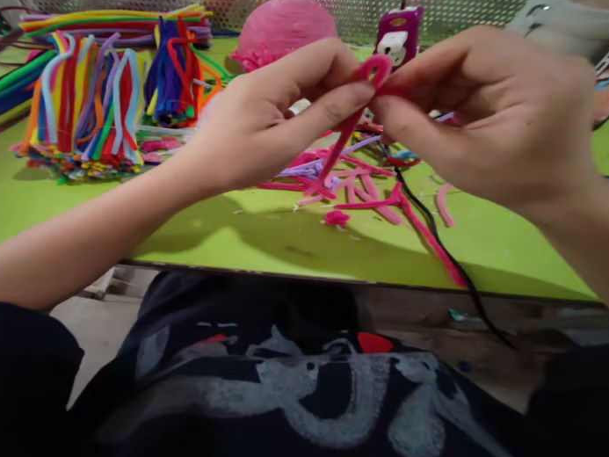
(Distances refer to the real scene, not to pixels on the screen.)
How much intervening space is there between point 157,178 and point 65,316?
993 millimetres

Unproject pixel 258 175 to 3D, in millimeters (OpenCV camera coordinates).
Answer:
(-27, -40, 151)

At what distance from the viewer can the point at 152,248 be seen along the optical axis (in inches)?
9.17

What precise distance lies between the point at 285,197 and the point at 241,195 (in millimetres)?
48

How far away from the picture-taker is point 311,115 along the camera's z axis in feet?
0.457

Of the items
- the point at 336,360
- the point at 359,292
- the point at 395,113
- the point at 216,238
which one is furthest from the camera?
the point at 359,292

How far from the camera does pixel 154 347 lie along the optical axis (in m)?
0.269

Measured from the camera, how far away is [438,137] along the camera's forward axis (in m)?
0.147

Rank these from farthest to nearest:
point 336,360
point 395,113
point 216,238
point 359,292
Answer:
point 359,292
point 216,238
point 336,360
point 395,113

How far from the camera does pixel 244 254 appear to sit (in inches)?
9.90

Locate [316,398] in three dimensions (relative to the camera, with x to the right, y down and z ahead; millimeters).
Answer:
(5, 148, 196)

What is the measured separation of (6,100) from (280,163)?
0.404 metres

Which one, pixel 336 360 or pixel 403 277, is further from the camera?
pixel 403 277

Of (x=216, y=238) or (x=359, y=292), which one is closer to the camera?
(x=216, y=238)

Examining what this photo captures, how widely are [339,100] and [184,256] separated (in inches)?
7.85

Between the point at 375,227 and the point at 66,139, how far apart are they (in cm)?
34.3

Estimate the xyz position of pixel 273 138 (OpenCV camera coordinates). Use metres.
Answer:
(-0.016, -0.061, 0.136)

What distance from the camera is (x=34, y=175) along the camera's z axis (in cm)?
25.3

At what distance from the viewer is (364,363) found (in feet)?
0.744

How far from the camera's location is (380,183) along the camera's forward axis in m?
0.341

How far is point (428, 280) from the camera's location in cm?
28.1

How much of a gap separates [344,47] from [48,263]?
0.233 meters
